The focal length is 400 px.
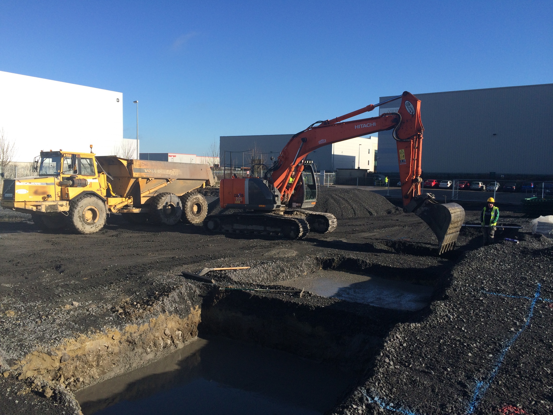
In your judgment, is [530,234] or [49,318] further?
[530,234]

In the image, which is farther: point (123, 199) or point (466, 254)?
point (123, 199)

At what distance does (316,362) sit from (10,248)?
9.43 meters

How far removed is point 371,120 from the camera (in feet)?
38.8

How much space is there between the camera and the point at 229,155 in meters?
67.9

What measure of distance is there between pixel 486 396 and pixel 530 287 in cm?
429

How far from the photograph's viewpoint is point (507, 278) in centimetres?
776

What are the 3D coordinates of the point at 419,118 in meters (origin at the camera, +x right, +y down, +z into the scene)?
(3.85, -2.40, 10.89)

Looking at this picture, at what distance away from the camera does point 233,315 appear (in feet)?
23.9

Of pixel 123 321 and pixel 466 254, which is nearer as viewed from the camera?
pixel 123 321

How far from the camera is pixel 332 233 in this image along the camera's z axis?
1491 cm

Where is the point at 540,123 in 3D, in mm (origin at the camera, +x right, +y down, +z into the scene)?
(27650, -8750, 42188)

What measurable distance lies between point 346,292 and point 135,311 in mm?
4353

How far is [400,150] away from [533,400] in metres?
8.37

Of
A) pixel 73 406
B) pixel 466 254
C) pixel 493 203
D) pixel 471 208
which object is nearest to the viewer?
pixel 73 406

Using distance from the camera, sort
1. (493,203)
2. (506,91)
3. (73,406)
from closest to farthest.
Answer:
(73,406), (493,203), (506,91)

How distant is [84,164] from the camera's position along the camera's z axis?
13719 mm

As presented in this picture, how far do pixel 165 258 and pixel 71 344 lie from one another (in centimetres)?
500

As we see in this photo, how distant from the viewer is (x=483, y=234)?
11930 millimetres

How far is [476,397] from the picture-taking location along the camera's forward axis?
149 inches

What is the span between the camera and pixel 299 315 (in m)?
6.74

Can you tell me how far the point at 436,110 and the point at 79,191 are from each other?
142ft

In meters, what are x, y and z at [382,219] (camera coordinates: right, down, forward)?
(5.20, 0.57, 19.77)
